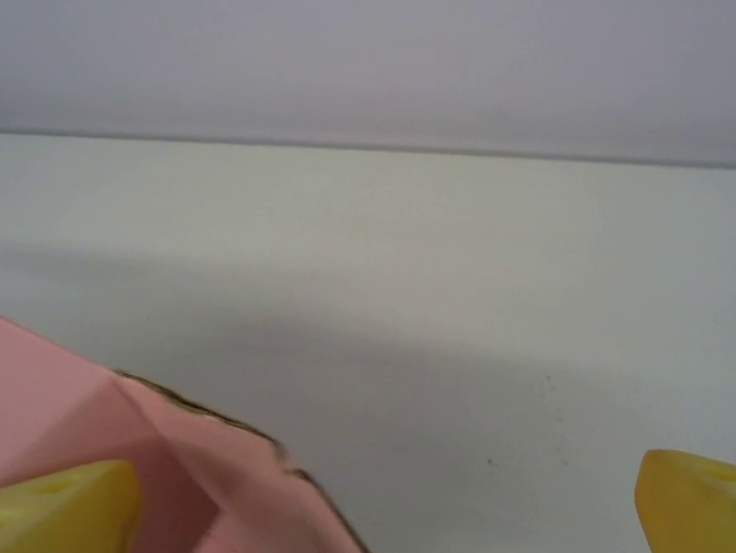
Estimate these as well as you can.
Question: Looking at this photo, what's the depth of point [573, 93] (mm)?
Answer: 464 mm

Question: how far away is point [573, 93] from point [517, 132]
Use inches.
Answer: 2.6 in

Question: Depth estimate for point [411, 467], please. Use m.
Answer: 0.289 m

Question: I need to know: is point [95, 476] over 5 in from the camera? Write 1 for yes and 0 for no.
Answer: 0

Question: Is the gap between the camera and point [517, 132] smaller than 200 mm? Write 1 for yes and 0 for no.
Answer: 0

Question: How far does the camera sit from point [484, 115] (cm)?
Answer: 50.6 cm

